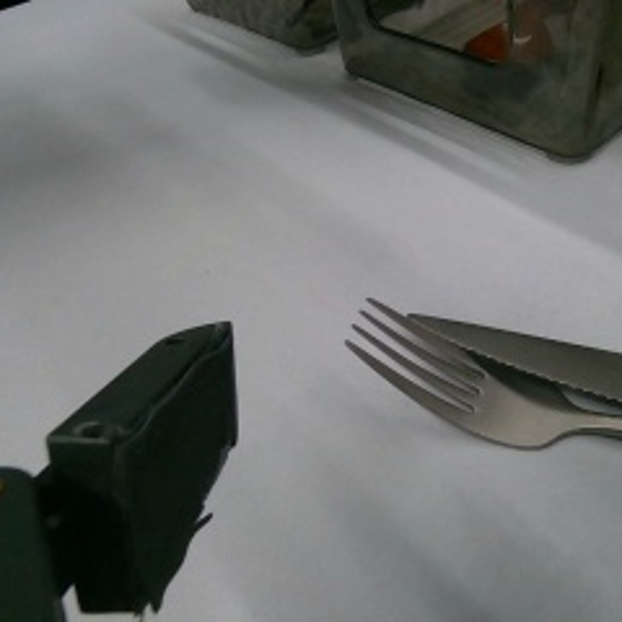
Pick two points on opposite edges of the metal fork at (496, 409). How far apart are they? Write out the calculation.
Actual size: about 2.0 cm
Edge pixels: (485, 436), (513, 372)
Size in the image = sqrt((513 - 485)^2 + (436 - 372)^2) = 70 px
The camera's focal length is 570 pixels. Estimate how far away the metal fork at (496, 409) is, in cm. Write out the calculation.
Depth = focal length * actual size / size in the image = 570 * 2.0 / 70 = 16.3 cm
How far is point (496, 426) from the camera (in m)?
0.151
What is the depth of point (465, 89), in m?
0.240
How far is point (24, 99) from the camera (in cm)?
34.1
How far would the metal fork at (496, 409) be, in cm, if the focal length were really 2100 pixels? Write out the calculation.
Depth = focal length * actual size / size in the image = 2100 * 2.0 / 70 = 60.0 cm
